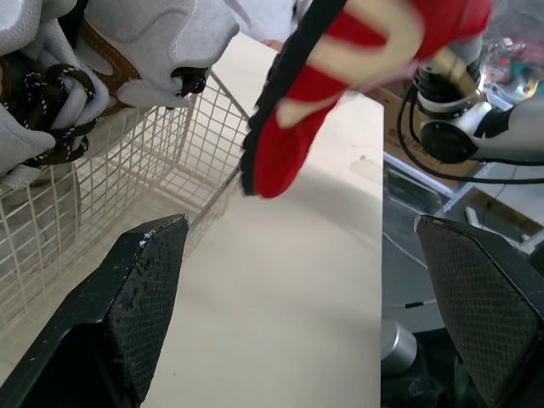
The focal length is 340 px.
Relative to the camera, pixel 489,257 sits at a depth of 2.7in.
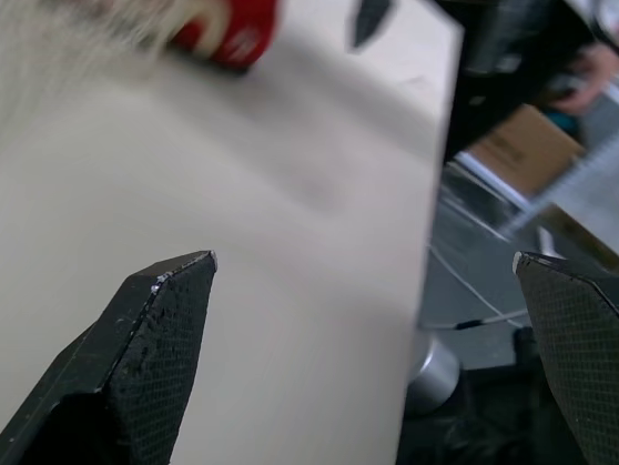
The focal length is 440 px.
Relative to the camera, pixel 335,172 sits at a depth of 11.0in.
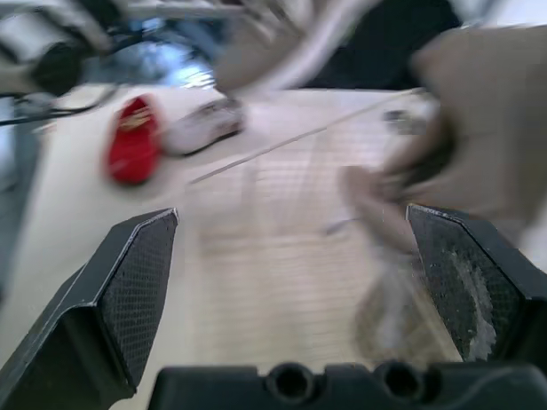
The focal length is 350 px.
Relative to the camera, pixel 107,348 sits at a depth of 2.5in.
